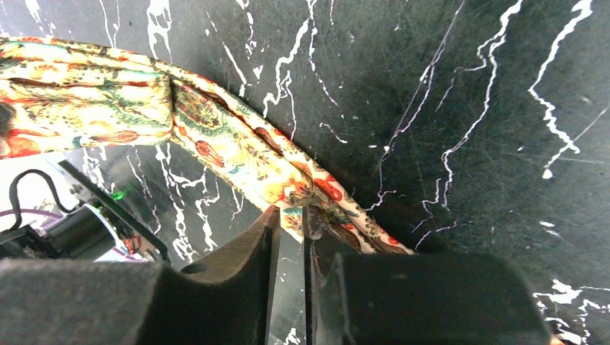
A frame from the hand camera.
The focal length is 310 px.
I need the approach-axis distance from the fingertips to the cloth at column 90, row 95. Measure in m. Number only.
0.026
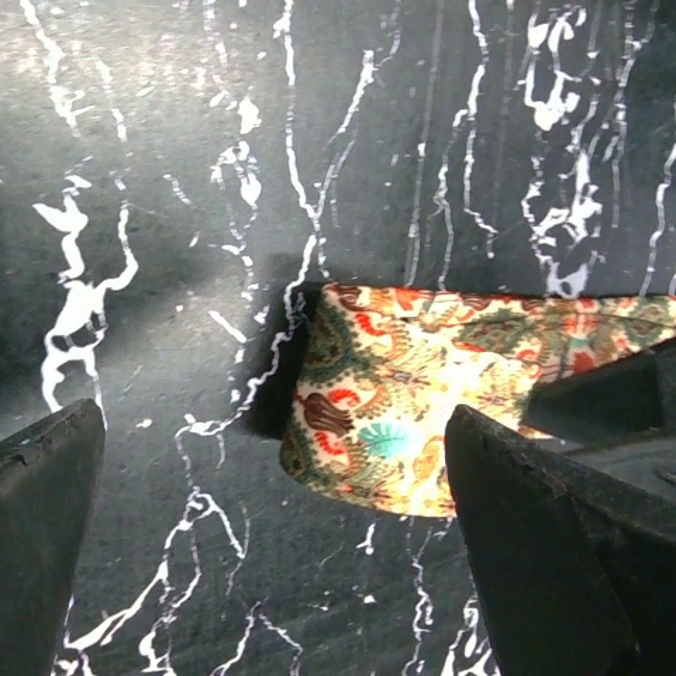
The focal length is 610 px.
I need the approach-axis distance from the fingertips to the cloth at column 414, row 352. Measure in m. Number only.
0.036
